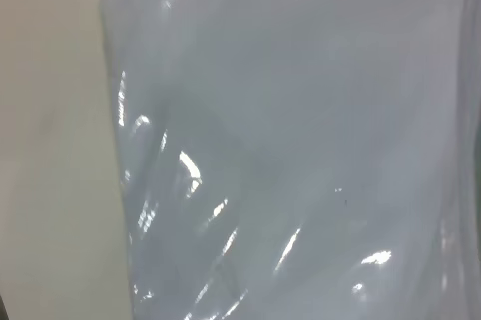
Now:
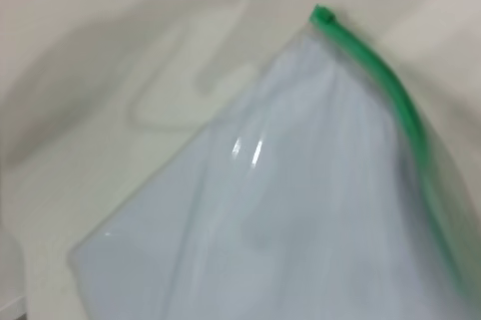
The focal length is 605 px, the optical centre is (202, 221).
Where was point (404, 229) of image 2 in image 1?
out of view
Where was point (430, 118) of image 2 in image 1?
out of view
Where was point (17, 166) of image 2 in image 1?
out of view
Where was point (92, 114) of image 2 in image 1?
out of view
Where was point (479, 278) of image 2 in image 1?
out of view
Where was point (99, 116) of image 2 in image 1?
out of view
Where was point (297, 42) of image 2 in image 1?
out of view
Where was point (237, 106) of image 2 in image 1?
out of view
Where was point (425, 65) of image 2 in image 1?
out of view
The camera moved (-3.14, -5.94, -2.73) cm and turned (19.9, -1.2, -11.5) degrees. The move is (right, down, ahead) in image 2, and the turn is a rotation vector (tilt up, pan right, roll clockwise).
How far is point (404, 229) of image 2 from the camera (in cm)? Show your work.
Match in image 1: out of view, so can't triangulate
Estimated depth ≈ 28.6 cm
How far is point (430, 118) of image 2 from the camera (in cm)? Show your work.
Match in image 1: out of view, so can't triangulate
Estimated depth ≈ 30.1 cm
